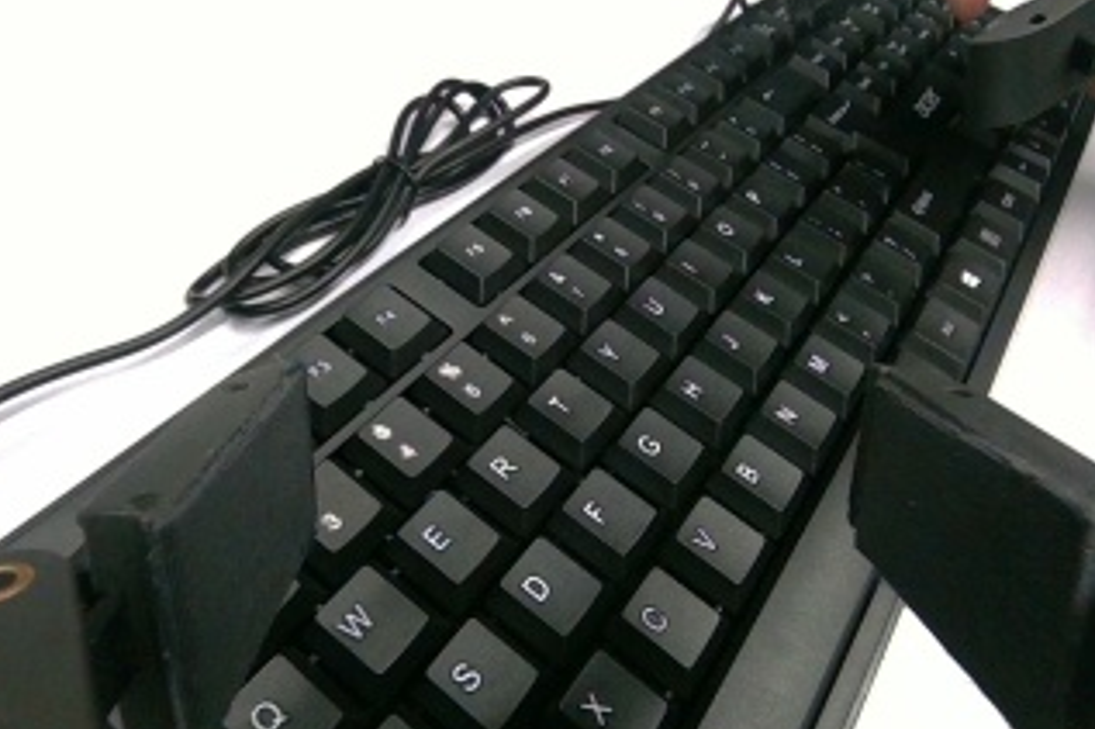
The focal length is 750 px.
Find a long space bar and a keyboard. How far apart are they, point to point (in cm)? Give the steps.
Long space bar: at (778, 678), depth ≈ 12.7 cm
Keyboard: at (592, 599), depth ≈ 12.9 cm
Difference in the image plane ≈ 3.4 cm
Depth difference = 12.9 - 12.7 = 0.2 cm
Total distance = sqrt(difference in the image plane^2 + depth difference^2) = sqrt(3.4^2 + 0.2^2) = 3.4 cm
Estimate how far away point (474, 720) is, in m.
0.114
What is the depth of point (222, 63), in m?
0.246
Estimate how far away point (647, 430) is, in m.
0.152
